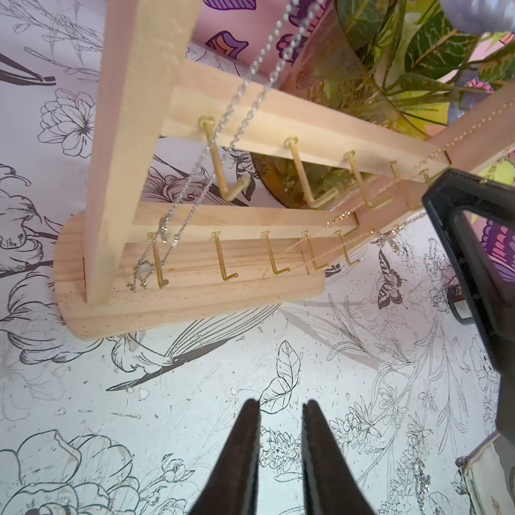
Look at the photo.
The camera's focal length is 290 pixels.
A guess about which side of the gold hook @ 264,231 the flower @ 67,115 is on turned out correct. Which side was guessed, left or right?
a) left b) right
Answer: a) left
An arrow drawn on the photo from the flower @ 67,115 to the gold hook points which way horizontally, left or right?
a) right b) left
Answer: a) right
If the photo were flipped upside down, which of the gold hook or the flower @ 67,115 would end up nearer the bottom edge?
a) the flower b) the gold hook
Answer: a) the flower
